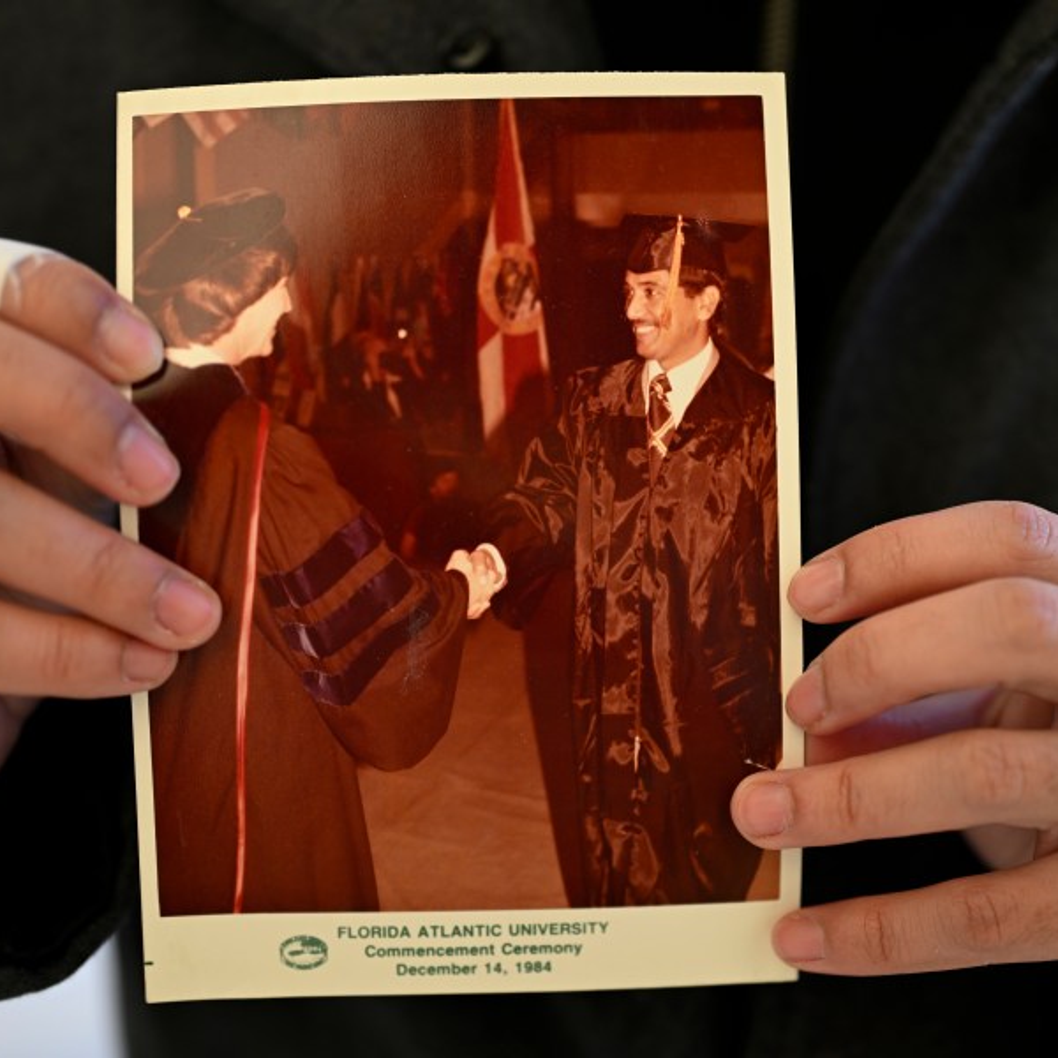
How wide is the photograph seen at <464, 526> from the gripper's point of view? Tell me briefly.
In reality, the photograph seen at <464, 526> is 13.0 cm wide.
How far away from the viewer does the photograph seen at <464, 526> sit? Tell me briefly.
The camera sees the photograph seen at <464, 526> at a depth of 30.8 cm.
